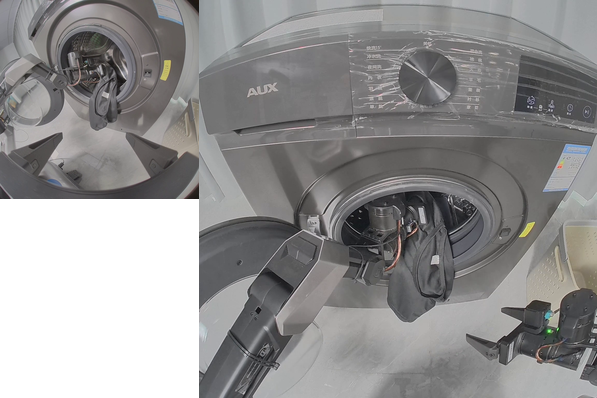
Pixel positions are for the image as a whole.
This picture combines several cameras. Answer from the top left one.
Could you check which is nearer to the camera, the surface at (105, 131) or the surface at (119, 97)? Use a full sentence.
When the surface at (105, 131) and the surface at (119, 97) are compared by distance to the camera, the closer is the surface at (119, 97).
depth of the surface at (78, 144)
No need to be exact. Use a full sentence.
Looking through the camera, the surface at (78, 144) is about 475 mm away.
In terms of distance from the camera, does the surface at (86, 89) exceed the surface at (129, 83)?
Yes
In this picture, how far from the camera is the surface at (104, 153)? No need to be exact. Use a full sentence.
The distance between the camera and the surface at (104, 153) comes out to 400 mm.
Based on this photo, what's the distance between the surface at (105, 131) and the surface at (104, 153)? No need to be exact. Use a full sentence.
Taking depth into account, the surface at (105, 131) and the surface at (104, 153) are 177 mm apart.
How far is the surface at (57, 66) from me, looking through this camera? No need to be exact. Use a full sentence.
The distance from the camera to the surface at (57, 66) is 275 mm.
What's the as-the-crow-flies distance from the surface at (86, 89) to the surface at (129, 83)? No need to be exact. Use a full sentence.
The vector from the surface at (86, 89) to the surface at (129, 83) has a length of 257 mm.
